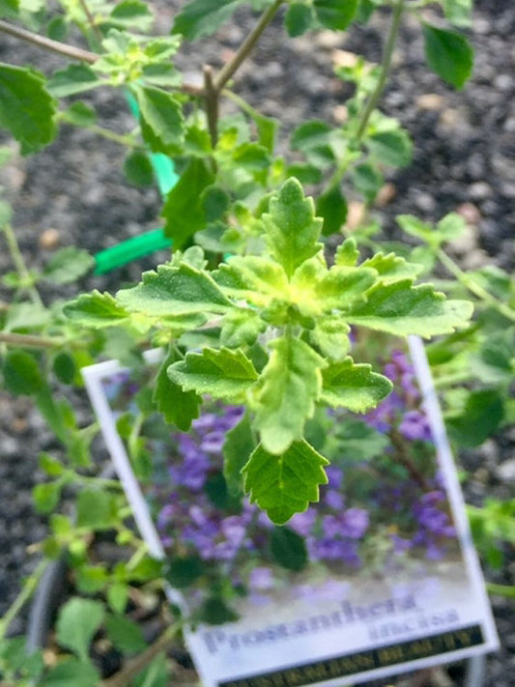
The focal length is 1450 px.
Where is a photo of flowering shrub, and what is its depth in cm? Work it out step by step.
Pixel: (320, 537)
Edges: (146, 497), (444, 494)
Apparent span = √((444 − 146)² + (497 − 494)²) = 298 px
Physical span ≈ 6.4 cm
Distance from the camera = focal length × physical span / apparent span = 1450 × 6.4 / 298 = 31.1 cm
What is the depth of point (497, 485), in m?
0.390
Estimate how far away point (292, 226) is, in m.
0.219
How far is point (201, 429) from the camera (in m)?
0.298
